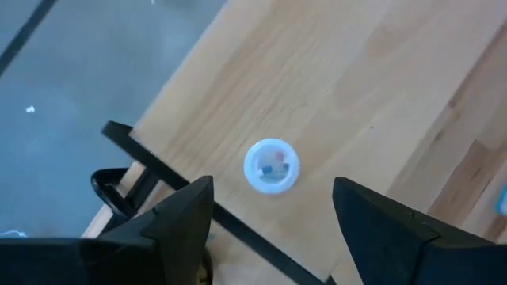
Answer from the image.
Operator: What about the white cap, within 4 cm of the jaw tips?
A. No B. Yes
Robot: A
